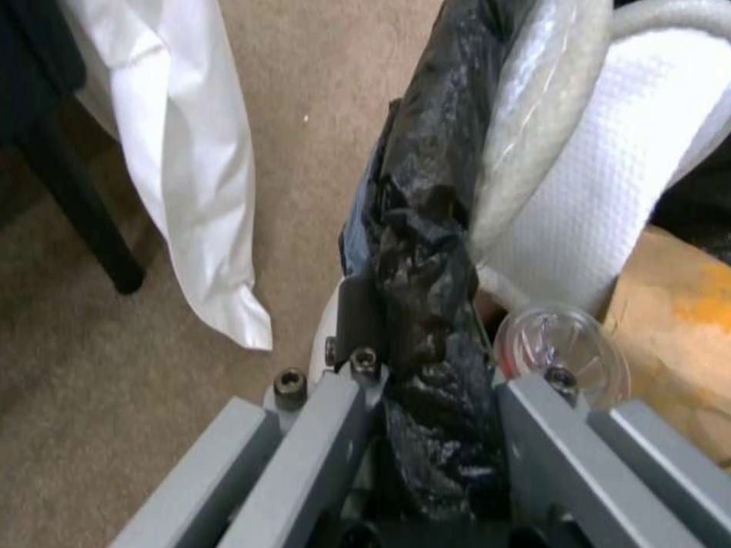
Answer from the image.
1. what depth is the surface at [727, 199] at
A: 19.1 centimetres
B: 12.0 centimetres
A
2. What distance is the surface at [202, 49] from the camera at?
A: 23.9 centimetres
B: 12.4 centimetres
A
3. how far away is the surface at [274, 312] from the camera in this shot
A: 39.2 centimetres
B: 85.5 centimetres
A
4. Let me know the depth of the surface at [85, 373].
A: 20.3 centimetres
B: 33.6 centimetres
B
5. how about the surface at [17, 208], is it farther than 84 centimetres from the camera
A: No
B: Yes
A
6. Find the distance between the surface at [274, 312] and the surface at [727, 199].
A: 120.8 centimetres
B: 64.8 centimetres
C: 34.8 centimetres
C
